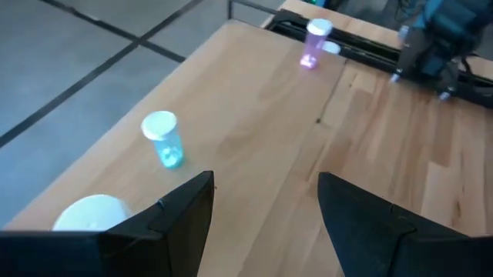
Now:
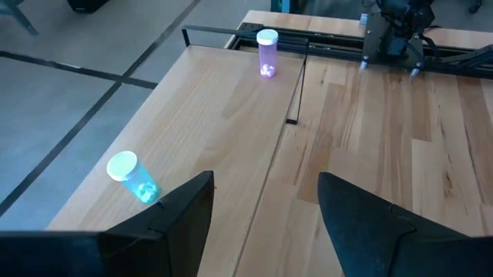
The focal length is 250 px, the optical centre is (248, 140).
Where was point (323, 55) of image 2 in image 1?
[355, 59]
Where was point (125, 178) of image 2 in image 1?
[160, 138]
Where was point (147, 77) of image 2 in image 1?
[165, 44]
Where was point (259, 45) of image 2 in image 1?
[308, 34]
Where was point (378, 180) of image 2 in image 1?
[389, 194]
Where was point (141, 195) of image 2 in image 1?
[165, 159]
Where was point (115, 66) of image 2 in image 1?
[134, 26]
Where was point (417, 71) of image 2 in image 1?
[447, 95]
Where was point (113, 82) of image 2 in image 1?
[130, 42]
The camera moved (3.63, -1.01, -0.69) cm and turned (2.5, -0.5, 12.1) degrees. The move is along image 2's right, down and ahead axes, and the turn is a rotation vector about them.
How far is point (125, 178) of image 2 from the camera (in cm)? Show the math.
Match in image 1: (160, 138)
Lens distortion: small
Without the rotation = (160, 138) rotated by (-2.5, 0.5, -12.1) degrees = (165, 167)
Parallax in x = 165 − 125 = 40 px
Pixels from centre = 165 − 248 = -83 px
Depth = (focal length × move right − pixels from centre × move ahead) ÷ parallax = (250 × 3.63 − (-83) × (-0.69)) ÷ 40 = (907.5 − 57.27) ÷ 40 = 850.23 ÷ 40 = 21.3 cm
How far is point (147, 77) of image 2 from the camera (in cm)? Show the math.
Match in image 1: (165, 44)
Lens distortion: small
Without the rotation = (165, 44) rotated by (-2.5, 0.5, -12.1) degrees = (152, 75)
Parallax in x = 152 − 147 = 5 px, too small to triangulate
Depth by eye ≈ 191.6 cm
